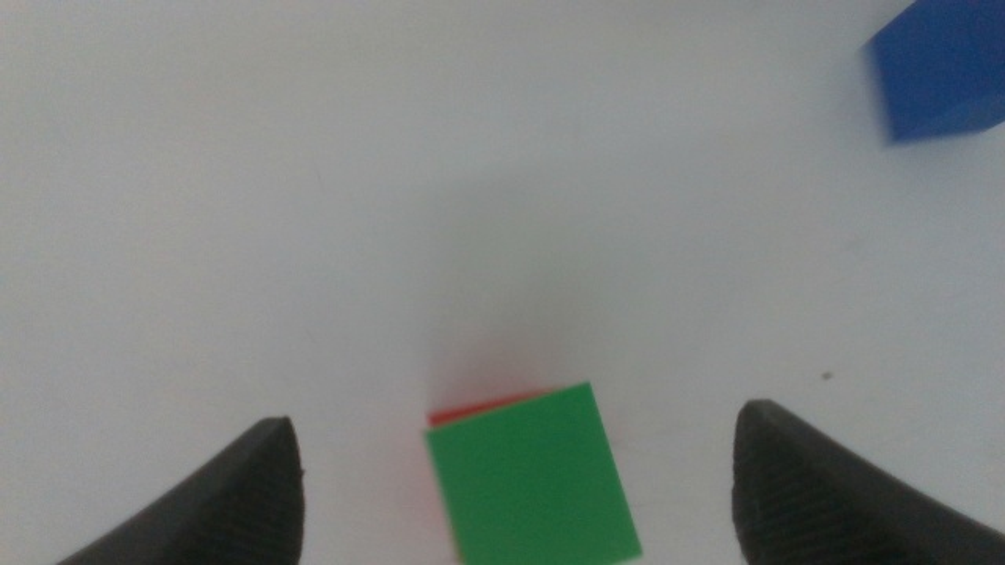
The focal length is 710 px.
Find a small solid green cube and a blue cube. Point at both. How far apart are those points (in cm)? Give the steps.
Small solid green cube: pixel (536, 501), depth ~ 18.4 cm
Blue cube: pixel (936, 47), depth ~ 30.0 cm
Offset across the image ~ 23.3 cm
Depth offset = 30.0 - 18.4 = 11.6 cm
Straight-line distance = sqrt(offset across the image**2 + depth offset**2) = sqrt(23.3**2 + 11.6**2) = 26.0 cm
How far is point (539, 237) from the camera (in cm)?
31.6
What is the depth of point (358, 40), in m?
0.325
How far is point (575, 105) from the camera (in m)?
0.329
